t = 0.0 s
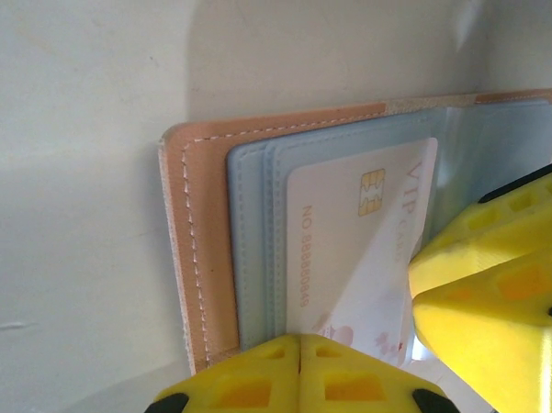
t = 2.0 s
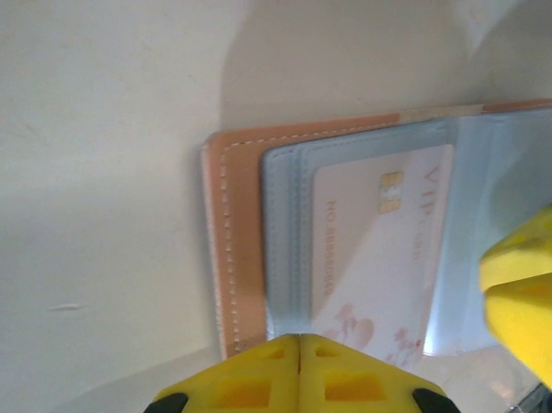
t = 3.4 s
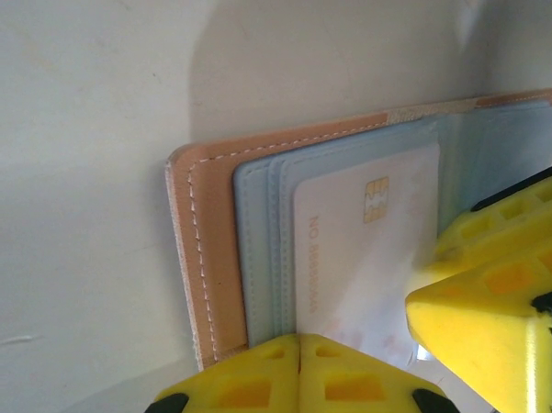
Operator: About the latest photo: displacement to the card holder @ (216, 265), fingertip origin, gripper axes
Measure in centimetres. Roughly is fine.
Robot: To get to the card holder @ (216, 265): 2 centimeters to the left, 3 centimeters up and 0 centimeters back.
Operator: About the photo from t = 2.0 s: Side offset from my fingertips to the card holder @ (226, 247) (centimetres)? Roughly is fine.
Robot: 2 centimeters to the left, more or less.
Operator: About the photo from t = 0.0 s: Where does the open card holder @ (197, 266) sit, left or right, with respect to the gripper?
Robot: Looks like left.
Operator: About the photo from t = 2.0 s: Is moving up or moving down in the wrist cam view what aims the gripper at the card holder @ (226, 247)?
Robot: Looks like up.
